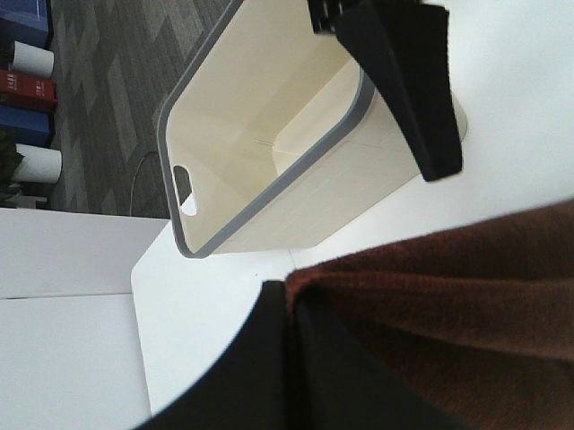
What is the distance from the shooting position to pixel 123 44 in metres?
3.691

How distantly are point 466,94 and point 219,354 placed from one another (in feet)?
2.094

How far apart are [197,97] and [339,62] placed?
0.221 meters

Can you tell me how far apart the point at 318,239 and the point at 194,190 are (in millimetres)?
200

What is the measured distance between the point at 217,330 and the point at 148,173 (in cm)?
241.0

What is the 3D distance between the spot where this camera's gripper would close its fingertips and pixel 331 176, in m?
0.359

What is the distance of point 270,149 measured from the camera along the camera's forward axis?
79.3 centimetres

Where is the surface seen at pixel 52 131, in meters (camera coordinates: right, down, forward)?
(-2.689, -0.742, 5.159)

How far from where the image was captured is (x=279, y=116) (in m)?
0.745

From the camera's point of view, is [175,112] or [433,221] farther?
[175,112]

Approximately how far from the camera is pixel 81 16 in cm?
471.9

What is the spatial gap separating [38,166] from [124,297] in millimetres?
4149

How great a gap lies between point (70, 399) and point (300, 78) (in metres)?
0.850

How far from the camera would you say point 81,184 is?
4.226m

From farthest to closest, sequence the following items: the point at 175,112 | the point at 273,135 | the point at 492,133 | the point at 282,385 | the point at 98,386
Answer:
the point at 98,386, the point at 273,135, the point at 175,112, the point at 492,133, the point at 282,385

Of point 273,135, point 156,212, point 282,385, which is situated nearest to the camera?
point 282,385

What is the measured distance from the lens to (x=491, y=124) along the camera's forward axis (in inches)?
19.53

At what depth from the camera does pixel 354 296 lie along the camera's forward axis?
11.6 cm

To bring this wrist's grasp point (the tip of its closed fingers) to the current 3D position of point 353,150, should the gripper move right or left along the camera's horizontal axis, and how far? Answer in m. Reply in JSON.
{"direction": "right", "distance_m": 0.068}

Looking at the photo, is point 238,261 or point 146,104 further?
point 146,104

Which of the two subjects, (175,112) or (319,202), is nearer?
(319,202)

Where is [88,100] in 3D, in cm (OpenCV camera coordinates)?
(-189.2, -91.0, 428.8)

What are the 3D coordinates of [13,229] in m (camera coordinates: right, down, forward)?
(-0.732, 0.093, 1.201)

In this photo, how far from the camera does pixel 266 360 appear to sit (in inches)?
3.10

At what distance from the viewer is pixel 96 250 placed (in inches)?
51.43

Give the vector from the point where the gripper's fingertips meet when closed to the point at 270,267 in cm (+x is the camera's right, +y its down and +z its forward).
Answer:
(-2.6, 9.3, 64.4)

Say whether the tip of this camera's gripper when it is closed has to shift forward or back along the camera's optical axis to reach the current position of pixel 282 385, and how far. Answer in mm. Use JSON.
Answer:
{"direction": "back", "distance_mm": 48}
